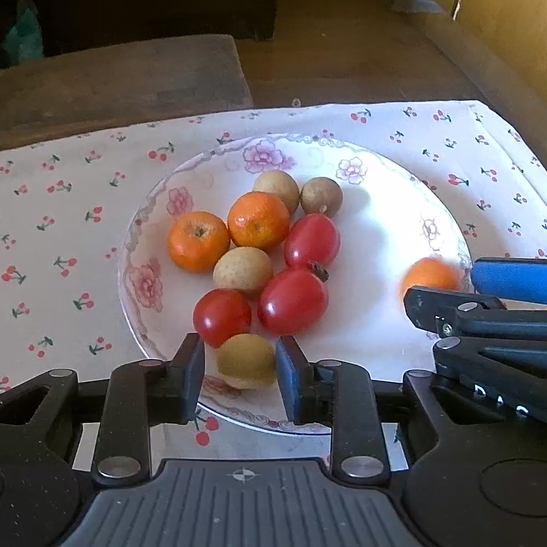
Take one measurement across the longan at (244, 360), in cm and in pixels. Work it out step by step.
Physical span ≈ 2.2 cm
Edge pixels: (244, 333), (246, 389)
Span in pixels = √((246 − 244)² + (389 − 333)²) = 56 px
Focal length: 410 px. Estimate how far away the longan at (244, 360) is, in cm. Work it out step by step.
Distance from the camera = focal length × physical span ÷ span in pixels = 410 × 2.2 ÷ 56 = 16.1 cm
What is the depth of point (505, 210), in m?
0.26
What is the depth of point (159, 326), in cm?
19.6
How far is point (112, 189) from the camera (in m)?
0.28
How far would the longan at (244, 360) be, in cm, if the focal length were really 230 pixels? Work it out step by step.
Distance from the camera = focal length × physical span ÷ span in pixels = 230 × 2.2 ÷ 56 = 9.0 cm
